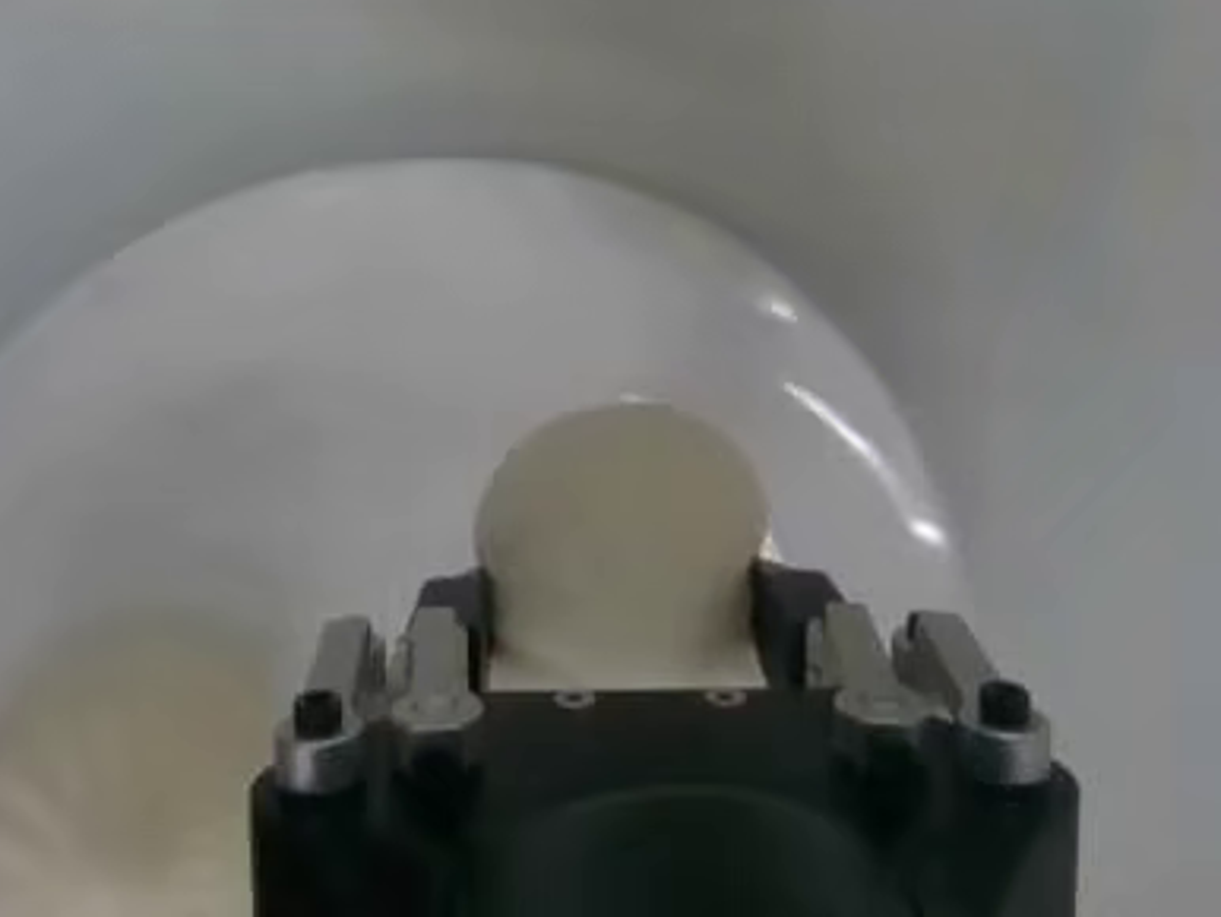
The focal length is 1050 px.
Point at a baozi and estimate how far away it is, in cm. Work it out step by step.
Position in the image: (624, 529)
Opposite edges: (476, 545), (767, 545)
Size in pixels = 767 − 476 = 291 px
Real size ≈ 6.3 cm
Distance = focal length × real size / size in pixels = 1050 × 6.3 / 291 = 22.7 cm
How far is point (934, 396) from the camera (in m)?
0.35
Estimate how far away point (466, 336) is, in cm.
29.6
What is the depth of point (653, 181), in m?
0.32
